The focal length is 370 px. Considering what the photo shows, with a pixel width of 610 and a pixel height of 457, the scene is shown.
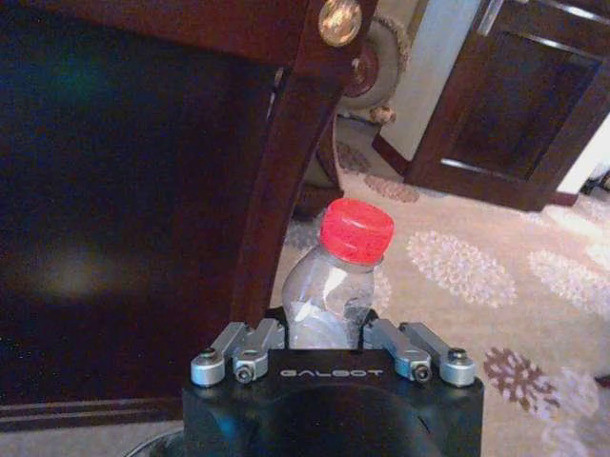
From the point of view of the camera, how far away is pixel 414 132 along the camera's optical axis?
80.02 inches

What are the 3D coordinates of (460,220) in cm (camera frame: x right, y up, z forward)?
(77.4, 5.3, 181.1)

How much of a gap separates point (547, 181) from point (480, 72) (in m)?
0.79

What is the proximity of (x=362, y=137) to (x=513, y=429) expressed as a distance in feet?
6.46

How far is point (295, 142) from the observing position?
478mm

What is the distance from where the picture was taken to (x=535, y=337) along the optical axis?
120.6cm

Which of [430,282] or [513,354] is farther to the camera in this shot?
[430,282]

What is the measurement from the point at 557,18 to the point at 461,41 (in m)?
0.38

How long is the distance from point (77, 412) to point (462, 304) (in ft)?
3.68

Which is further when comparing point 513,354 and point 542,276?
point 542,276

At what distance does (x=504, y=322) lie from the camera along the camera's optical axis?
123.3cm

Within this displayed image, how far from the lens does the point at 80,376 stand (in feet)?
2.20

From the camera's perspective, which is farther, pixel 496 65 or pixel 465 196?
pixel 465 196

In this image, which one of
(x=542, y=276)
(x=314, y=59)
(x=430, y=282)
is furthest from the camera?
(x=542, y=276)

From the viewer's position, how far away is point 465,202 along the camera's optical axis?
202.9 cm

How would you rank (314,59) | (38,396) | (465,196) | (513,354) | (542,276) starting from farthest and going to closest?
(465,196)
(542,276)
(513,354)
(38,396)
(314,59)

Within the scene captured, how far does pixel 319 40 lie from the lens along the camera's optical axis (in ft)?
1.21

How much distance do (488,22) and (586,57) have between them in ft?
1.72

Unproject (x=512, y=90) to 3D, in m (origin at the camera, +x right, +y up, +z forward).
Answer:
(1.016, 0.679, 1.787)

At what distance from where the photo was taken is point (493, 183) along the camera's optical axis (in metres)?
2.04

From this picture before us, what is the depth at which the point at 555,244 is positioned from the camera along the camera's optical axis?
74.27 inches

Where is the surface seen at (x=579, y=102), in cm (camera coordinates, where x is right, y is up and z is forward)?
(137.0, 63.9, 183.0)

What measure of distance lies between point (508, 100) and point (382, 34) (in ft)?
3.52
